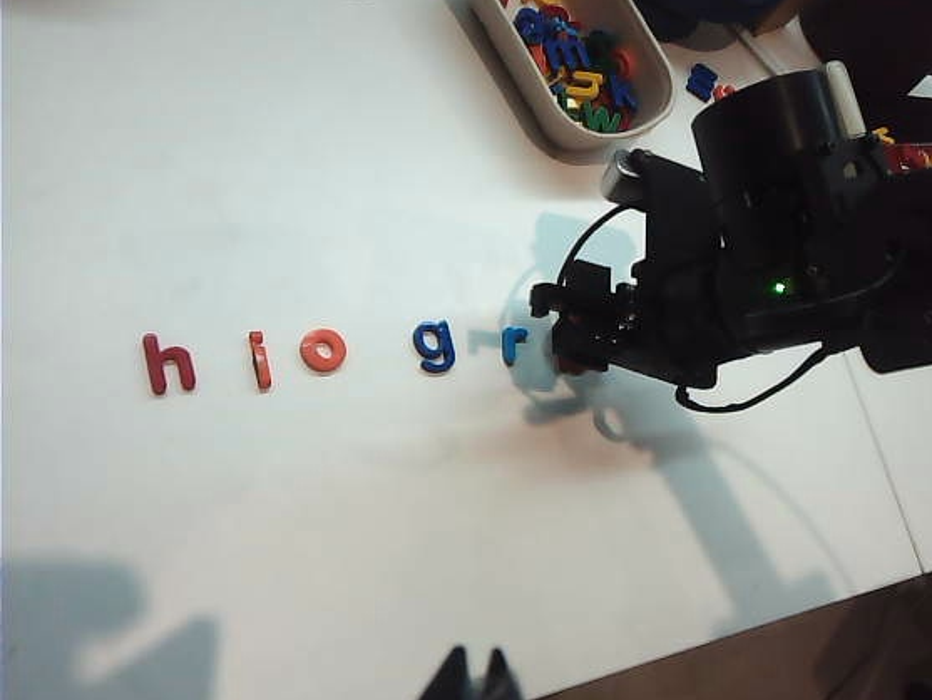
Question: For a two-finger grasp, how wide is the red letter at (318,337)?
Answer: 2.4 cm.

